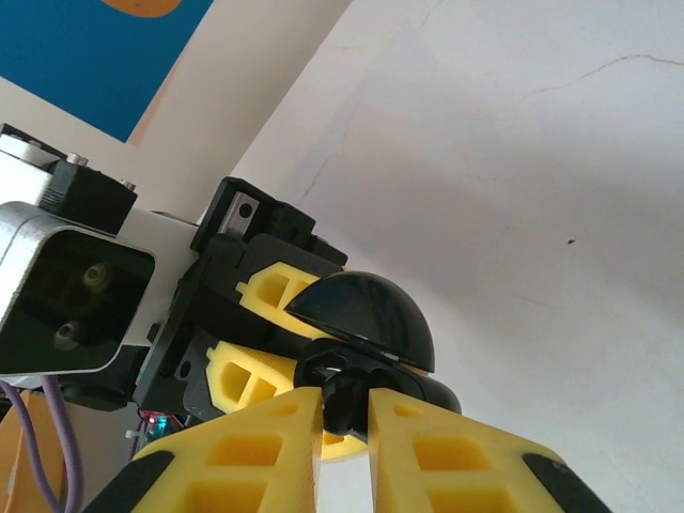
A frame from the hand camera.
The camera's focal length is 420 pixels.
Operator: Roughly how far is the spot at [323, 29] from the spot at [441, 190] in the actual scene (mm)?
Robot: roughly 430 millimeters
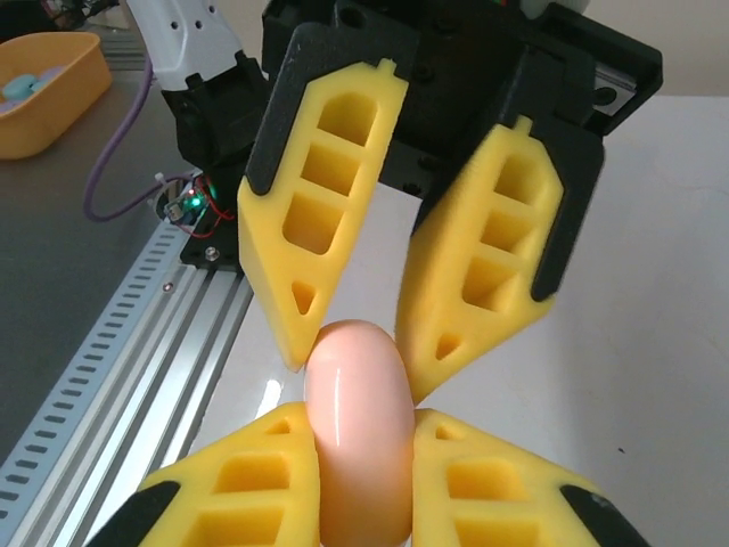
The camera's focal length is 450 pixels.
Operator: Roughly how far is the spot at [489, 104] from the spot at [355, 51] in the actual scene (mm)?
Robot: roughly 39 millimeters
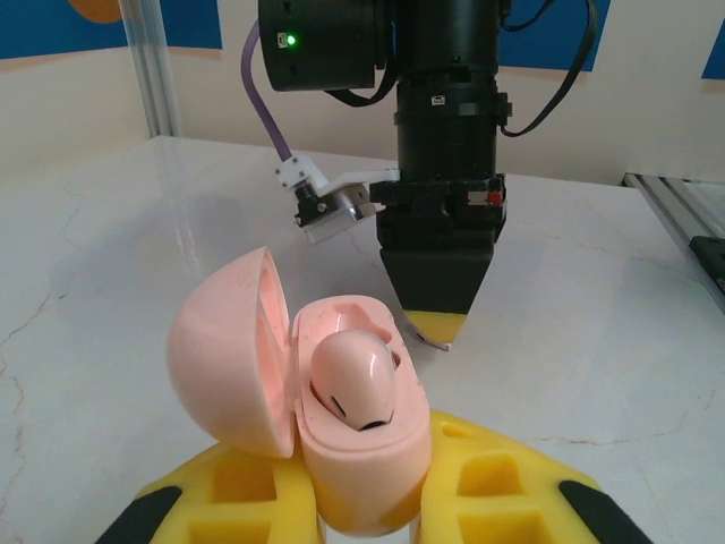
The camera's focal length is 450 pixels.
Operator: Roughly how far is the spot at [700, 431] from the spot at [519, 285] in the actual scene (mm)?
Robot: roughly 154 millimeters
